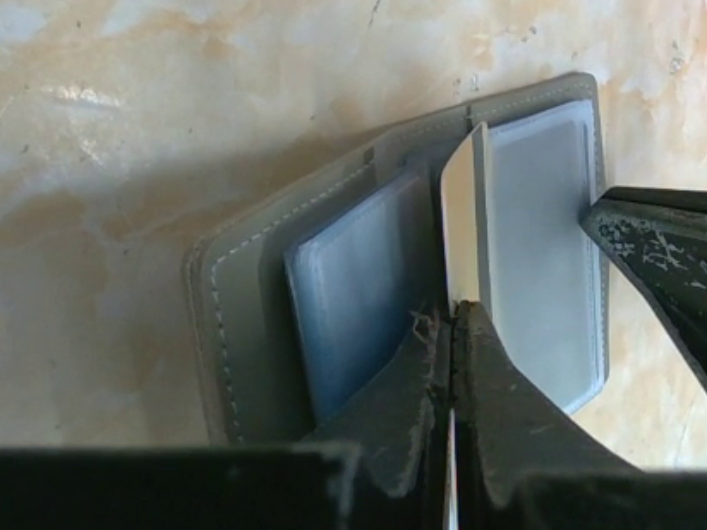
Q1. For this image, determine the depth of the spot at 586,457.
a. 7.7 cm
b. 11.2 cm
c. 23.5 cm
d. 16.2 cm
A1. a.

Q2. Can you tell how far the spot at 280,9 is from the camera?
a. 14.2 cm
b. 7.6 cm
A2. a.

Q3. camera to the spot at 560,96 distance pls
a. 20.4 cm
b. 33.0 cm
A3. a.

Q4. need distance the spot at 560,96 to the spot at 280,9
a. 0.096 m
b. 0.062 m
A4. a.

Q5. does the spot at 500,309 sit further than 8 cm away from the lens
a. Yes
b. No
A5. a.

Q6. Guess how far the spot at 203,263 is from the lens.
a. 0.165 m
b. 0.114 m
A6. b.

